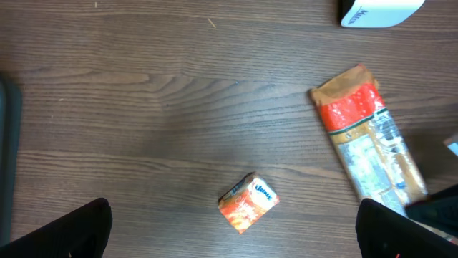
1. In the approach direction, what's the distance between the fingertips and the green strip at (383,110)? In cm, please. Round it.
Around 24 centimetres.
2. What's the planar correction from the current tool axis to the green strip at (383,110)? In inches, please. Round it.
Right: 9 inches, then down: 2 inches.
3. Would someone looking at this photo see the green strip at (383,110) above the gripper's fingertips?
Yes.
